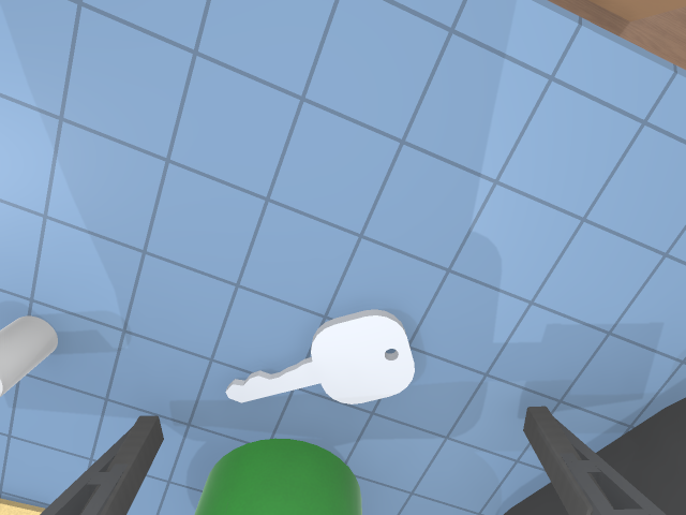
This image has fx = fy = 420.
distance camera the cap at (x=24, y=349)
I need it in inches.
4.3
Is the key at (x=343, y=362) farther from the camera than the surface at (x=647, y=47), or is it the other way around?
surface at (x=647, y=47)
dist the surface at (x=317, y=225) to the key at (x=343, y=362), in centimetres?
4.0
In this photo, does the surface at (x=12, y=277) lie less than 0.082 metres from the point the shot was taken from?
no
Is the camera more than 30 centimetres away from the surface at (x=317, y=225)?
no
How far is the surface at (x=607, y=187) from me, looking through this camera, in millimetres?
106
